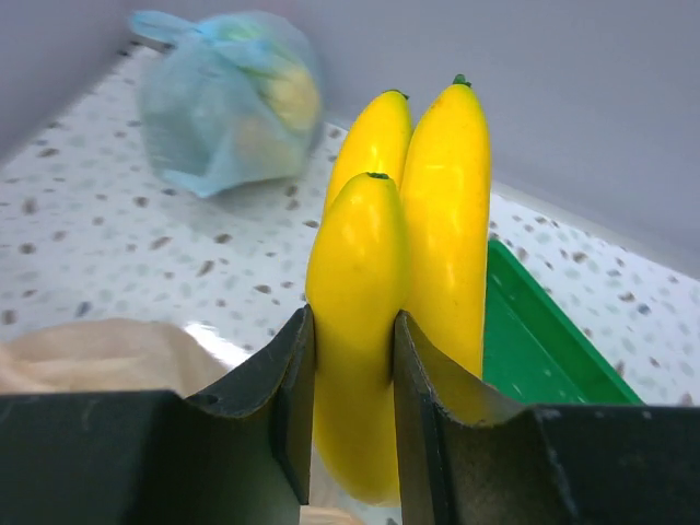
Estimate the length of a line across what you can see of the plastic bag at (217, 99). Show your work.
Physical span ≈ 21.3 cm
Opposite edges: (139, 107), (321, 90)
Span in the image = sqrt((321 - 139)^2 + (107 - 90)^2) = 183 px
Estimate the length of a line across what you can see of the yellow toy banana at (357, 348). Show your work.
Physical span ≈ 10.8 cm
Opposite edges: (357, 176), (357, 498)
Span in the image = 498 - 176 = 322 px
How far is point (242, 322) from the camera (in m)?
0.503
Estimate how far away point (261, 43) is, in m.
0.495
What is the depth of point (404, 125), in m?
0.179
